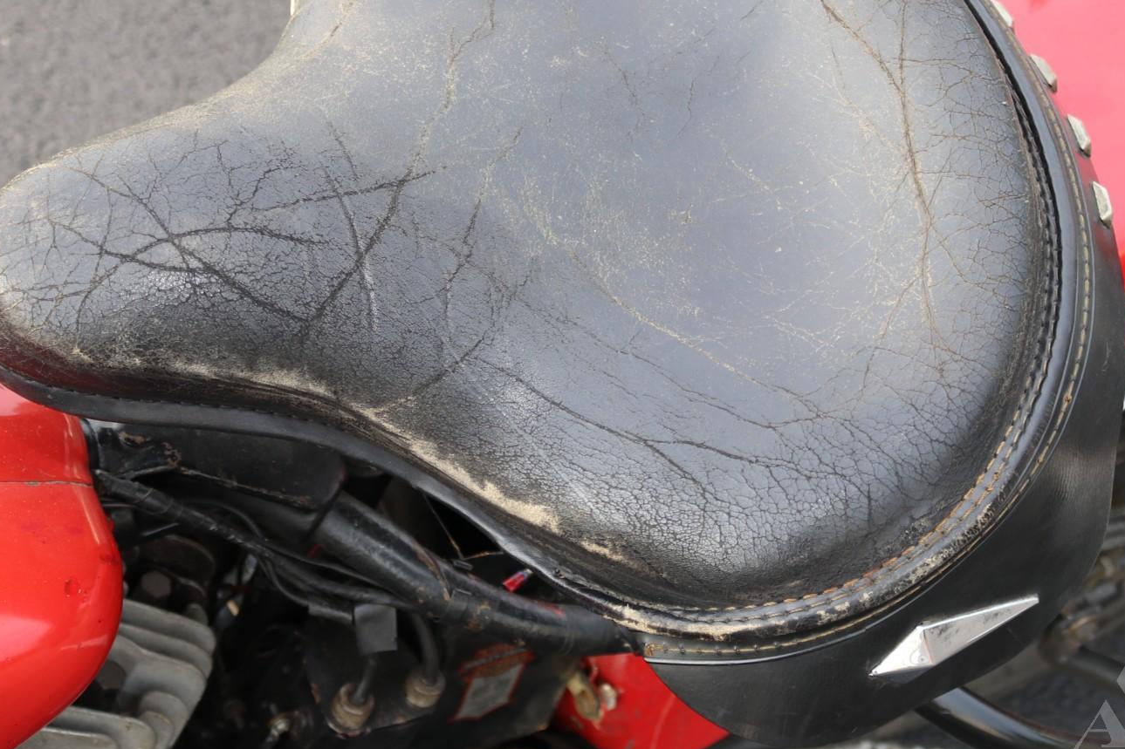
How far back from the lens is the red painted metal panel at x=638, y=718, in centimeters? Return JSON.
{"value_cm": 92.6}

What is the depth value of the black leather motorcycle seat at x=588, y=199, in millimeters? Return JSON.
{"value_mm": 697}

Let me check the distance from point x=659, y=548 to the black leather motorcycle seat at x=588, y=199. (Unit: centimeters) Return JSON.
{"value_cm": 11.9}

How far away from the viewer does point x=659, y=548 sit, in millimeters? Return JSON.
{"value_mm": 669}

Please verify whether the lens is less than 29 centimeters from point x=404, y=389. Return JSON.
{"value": false}

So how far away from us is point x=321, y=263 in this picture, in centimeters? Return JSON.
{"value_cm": 67.4}

